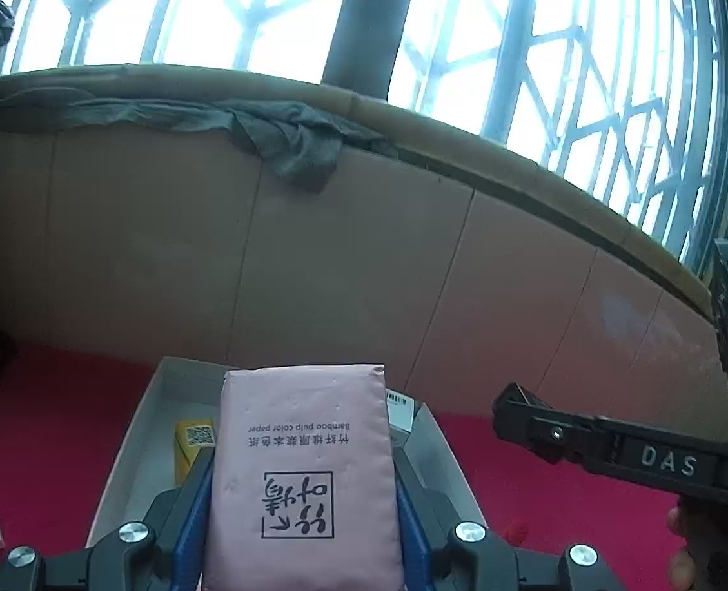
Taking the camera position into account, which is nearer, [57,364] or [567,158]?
[57,364]

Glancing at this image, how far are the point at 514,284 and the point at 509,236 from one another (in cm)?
5.6

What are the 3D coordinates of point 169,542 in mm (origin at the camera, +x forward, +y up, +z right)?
(61, -49, -38)

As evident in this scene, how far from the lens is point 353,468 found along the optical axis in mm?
87

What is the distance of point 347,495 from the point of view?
0.082 m

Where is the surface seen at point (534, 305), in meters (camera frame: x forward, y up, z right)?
(0.442, -0.006, 0.202)

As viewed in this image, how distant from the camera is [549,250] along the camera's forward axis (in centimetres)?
42.2

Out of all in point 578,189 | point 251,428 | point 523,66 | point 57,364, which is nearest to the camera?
point 251,428

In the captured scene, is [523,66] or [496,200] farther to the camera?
[523,66]

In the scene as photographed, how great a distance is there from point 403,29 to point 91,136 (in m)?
0.366

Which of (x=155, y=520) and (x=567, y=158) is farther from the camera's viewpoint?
(x=567, y=158)

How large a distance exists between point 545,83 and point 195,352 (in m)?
0.714

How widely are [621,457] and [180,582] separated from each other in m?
0.134

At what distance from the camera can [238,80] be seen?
0.310m

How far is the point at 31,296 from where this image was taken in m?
0.297

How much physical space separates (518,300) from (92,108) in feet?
1.542

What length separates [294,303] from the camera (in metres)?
0.373

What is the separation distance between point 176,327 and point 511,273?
35.3 cm

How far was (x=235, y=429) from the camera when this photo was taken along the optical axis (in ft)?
0.291

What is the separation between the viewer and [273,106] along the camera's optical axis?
1.029 ft

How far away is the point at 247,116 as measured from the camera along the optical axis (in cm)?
30.8

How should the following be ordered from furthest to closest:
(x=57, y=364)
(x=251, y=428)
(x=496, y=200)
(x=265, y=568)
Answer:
(x=496, y=200) > (x=57, y=364) > (x=251, y=428) > (x=265, y=568)

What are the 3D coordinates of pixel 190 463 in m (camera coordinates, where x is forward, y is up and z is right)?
(0.198, -0.096, -0.099)
